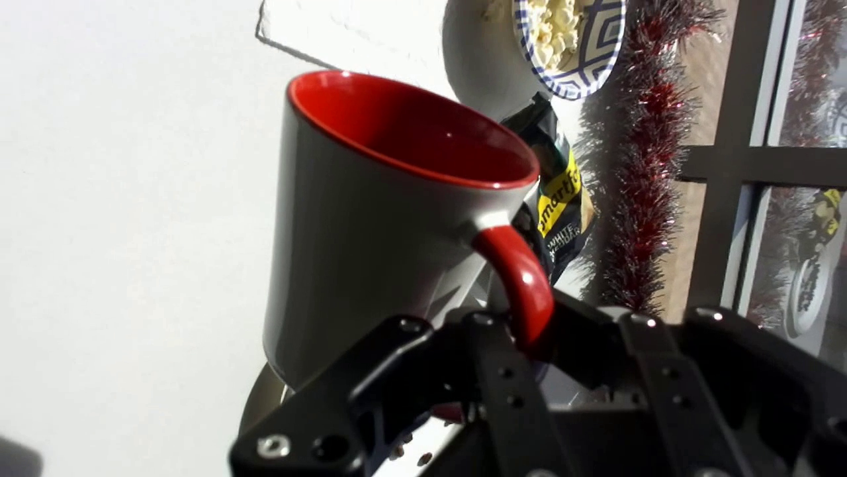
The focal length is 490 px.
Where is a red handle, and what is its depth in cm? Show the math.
Pixel: (522, 277)
Edge pixels: (494, 226), (544, 335)
Size in pixels = sqrt((544 - 494)^2 + (335 - 226)^2) = 120 px
True size ≈ 3.3 cm
Distance from the camera = focal length * true size / size in pixels = 490 * 3.3 / 120 = 13.5 cm
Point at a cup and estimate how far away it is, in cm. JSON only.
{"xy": [371, 251], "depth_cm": 13.9}
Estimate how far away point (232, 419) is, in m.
0.33
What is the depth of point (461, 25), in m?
0.39
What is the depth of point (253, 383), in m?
0.34
